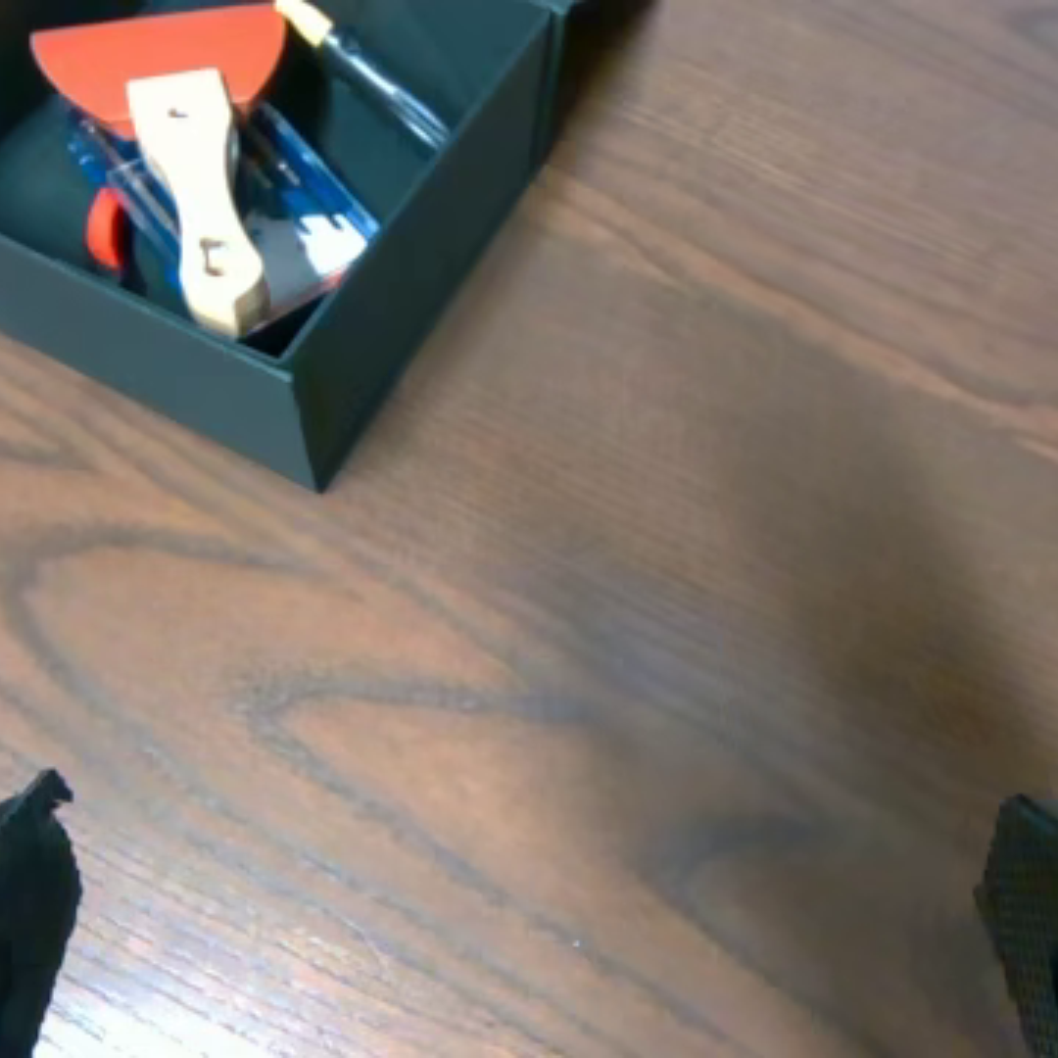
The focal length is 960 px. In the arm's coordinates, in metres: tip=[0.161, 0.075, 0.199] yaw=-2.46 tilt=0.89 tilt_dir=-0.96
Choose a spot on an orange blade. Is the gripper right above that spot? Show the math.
Orange blade: pixel (95, 57)
Going straight down, the gripper lands at: (451, 953)
Error right in the image ~ -0.144 m
Error up in the image ~ 0.292 m
Image right, in the arm's axes = (cos(yaw), sin(yaw)) = (cos(-2.46), sin(-2.46)) = (-0.777, -0.630)
Image up, in the arm's axes = (-sin(yaw), cos(yaw)) = (0.630, -0.777)
Move = error right * image right + error up * image up = -0.144 * (-0.777, -0.630) + 0.292 * (0.630, -0.777) = (0.296, -0.136) m
Target = tip + move = (0.161, 0.075) + (0.296, -0.136) = (0.457, -0.061) m
Length of the move = sqrt(0.296**2 + (-0.136)**2) = 0.326 m
Lined up (within 0.02 m)? 0.326 >= 0.02, so no
